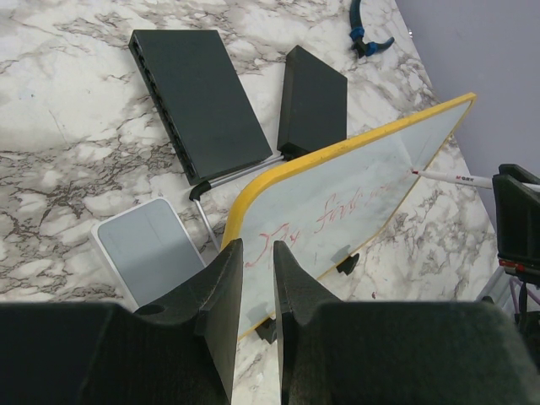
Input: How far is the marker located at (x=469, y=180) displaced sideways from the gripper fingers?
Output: 18.2 cm right
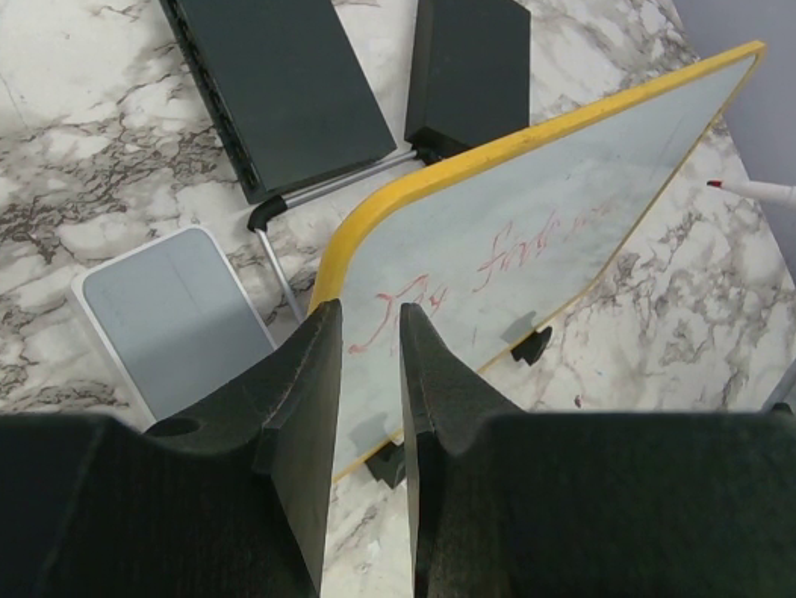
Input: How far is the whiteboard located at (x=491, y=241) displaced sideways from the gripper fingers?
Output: 4.1 cm right
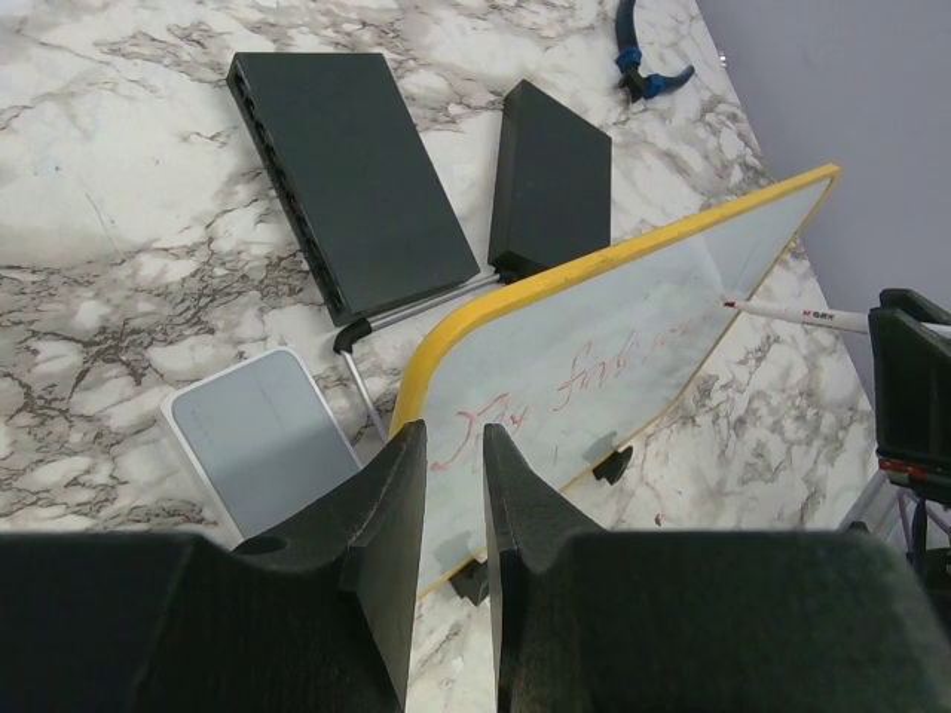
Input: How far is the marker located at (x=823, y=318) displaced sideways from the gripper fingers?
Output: 18.1 cm right
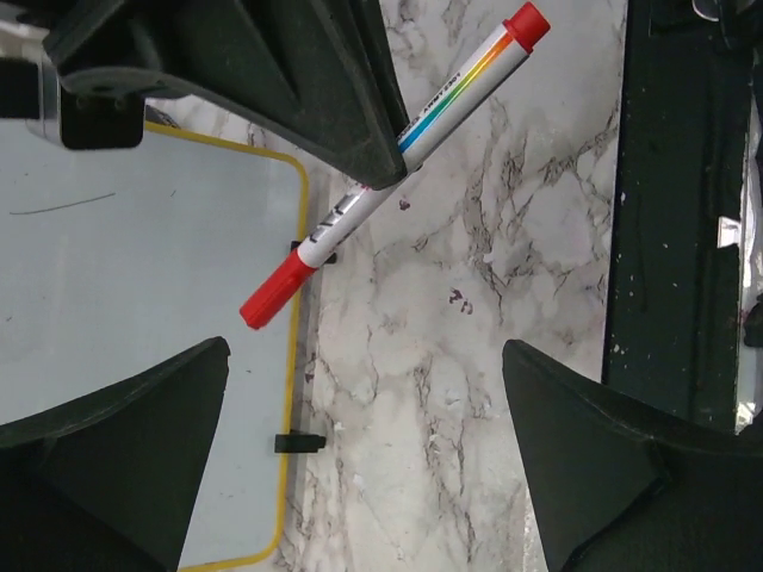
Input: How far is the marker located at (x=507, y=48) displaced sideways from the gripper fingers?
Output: 3.7 cm right
